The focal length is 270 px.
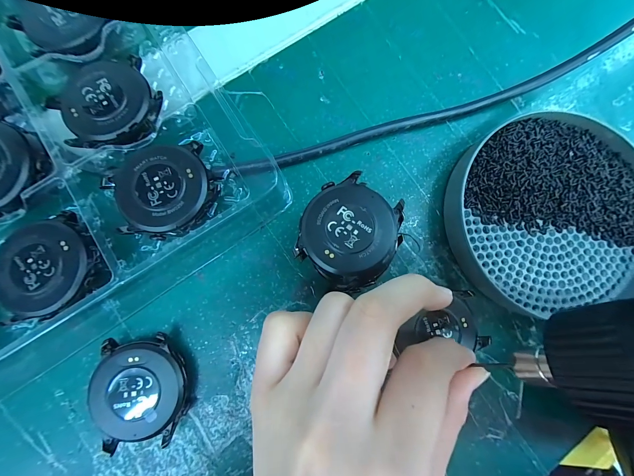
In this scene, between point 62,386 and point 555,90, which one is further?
point 555,90

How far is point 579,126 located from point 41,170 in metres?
0.288

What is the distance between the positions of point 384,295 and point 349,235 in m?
0.035

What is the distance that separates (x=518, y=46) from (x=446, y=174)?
101mm

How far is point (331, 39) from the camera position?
169 mm

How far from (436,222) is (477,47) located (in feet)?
0.390

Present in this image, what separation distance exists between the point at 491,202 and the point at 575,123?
70mm

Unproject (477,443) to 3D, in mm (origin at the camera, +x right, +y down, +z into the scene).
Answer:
(86, 111, 146)

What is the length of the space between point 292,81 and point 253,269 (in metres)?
0.114

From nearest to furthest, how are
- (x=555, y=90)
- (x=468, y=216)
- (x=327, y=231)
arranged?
1. (x=327, y=231)
2. (x=468, y=216)
3. (x=555, y=90)

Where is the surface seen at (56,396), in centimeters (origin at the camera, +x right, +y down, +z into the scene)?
(-13.0, 7.9, 13.5)

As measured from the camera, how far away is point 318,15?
168 mm

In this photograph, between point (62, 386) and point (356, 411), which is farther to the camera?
point (62, 386)

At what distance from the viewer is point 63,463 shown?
0.435 feet

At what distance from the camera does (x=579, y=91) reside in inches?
6.85

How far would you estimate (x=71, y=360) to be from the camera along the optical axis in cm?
13.8

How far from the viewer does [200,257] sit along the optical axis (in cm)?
14.8

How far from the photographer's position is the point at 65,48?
14.2 cm

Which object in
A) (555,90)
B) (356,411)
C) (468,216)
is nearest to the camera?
(356,411)

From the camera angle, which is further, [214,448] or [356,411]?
[214,448]

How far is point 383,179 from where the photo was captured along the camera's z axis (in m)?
0.160

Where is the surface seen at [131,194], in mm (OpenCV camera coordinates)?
(-88, -20, 128)

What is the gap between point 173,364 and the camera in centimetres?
13.1
